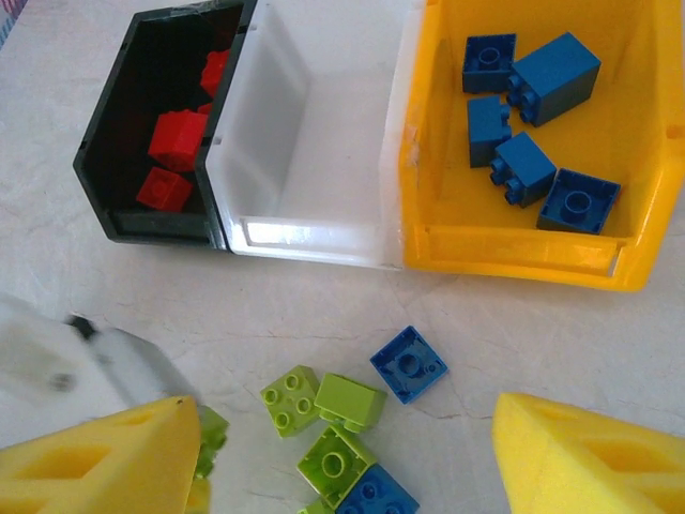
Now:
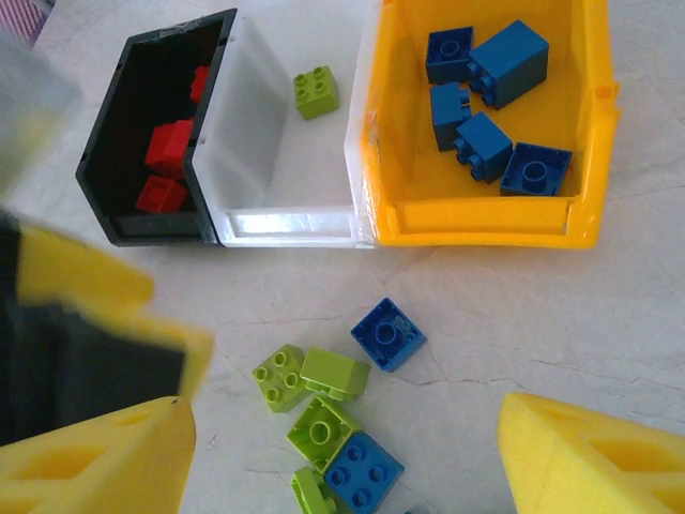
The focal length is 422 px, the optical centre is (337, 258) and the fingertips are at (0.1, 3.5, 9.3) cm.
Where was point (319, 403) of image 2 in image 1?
[333, 433]
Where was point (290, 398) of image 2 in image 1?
[301, 425]
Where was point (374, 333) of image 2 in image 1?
[395, 363]
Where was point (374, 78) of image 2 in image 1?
[414, 89]
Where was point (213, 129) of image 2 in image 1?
[230, 128]
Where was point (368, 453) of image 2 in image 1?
[384, 490]
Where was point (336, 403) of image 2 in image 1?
[351, 435]
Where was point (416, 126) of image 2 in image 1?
[447, 138]
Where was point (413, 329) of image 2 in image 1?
[437, 360]
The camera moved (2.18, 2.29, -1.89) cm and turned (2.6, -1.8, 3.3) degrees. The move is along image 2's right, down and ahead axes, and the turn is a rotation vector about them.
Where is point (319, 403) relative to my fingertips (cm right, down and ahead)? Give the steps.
Same point in image 1: (333, 433)
Lens distortion: small
With the camera's turn undone = (333, 433) rotated by (-2.6, 1.8, -3.3) degrees = (357, 456)
Parallax in y = 456 - 403 = 53 px
Pixels from centre = 456 - 258 = 198 px
Depth = (focal length * move down - pixels from centre * move ahead) / parallax = (422 * 2.29 - 198 * (-1.89)) / 53 = (966.38 - (-374.22)) / 53 = 1340.6 / 53 = 25.3 cm
Right of the camera = (x - centre x) * depth / focal length = (319 - 337) * 25.3 / 422 = -1.1 cm
Down from the camera = (y - centre y) * depth / focal length = (403 - 258) * 25.3 / 422 = 8.7 cm
Offset = (right, down, depth) - fingertips = (-1.1, 8.7, 25.3) - (0.1, 3.5, 9.3) = (-1.2, 5.2, 16.0) cm
Between the fingers? no
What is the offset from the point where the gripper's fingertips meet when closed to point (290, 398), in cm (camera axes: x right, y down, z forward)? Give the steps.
Same point in image 1: (301, 425)
Lens distortion: small
With the camera's turn undone = (301, 425) rotated by (-2.6, 1.8, -3.3) degrees = (324, 449)
Parallax in y = 449 - 398 = 51 px
Pixels from centre = 449 - 258 = 191 px
Depth = (focal length * move down - pixels from centre * move ahead) / parallax = (422 * 2.29 - 191 * (-1.89)) / 51 = (966.38 - (-360.99)) / 51 = 1327.37 / 51 = 26.0 cm
Right of the camera = (x - centre x) * depth / focal length = (290 - 337) * 26.0 / 422 = -2.9 cm
Down from the camera = (y - centre y) * depth / focal length = (398 - 258) * 26.0 / 422 = 8.6 cm
Offset = (right, down, depth) - fingertips = (-2.9, 8.6, 26.0) - (0.1, 3.5, 9.3) = (-3.0, 5.1, 16.7) cm
Between the fingers? no
